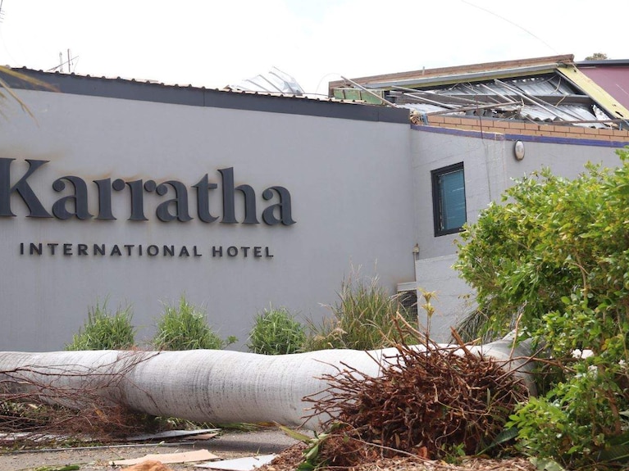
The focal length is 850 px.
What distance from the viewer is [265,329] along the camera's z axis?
11.0 metres

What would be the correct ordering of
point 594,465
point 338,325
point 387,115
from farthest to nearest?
1. point 387,115
2. point 338,325
3. point 594,465

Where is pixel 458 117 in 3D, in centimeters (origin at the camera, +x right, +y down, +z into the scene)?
(276, -226, 1638)

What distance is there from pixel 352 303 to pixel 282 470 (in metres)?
6.05

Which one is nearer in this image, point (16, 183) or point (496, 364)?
point (496, 364)

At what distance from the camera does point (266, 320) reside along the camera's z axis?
1119 cm

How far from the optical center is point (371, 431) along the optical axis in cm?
486

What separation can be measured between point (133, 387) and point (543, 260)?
372 cm

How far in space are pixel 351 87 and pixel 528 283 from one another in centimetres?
1391

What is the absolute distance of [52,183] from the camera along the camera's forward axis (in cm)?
1231

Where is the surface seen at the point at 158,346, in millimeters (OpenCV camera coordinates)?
(-1820, 1293, 9947)

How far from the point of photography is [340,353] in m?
5.73

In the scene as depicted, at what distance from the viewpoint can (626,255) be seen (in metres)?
4.09

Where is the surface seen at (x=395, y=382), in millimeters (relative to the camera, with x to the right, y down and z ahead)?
(464, 840, 4895)

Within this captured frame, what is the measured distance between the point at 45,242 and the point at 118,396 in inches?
223

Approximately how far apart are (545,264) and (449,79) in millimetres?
15930

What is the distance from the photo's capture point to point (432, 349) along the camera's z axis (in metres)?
5.02

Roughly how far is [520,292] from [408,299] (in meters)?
9.00

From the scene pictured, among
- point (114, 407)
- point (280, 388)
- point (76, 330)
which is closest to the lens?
point (280, 388)

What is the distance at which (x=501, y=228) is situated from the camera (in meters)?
5.83

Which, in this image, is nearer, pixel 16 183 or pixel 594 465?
pixel 594 465

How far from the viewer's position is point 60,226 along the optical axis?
1230 centimetres

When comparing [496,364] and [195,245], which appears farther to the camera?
[195,245]
